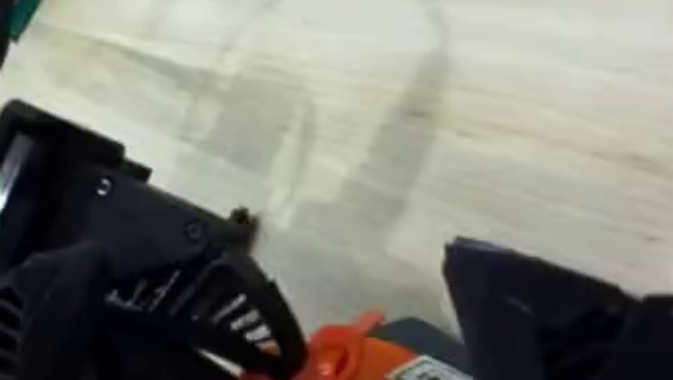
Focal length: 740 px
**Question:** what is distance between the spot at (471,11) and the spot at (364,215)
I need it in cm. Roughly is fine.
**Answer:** 11 cm or so.

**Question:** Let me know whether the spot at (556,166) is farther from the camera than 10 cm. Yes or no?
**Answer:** Yes.

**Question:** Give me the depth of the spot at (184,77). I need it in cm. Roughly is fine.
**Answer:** 47 cm, roughly.

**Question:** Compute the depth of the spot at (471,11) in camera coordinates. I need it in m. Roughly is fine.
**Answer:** The spot at (471,11) sits about 0.35 m away.

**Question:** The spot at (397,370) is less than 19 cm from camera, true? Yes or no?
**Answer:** No.

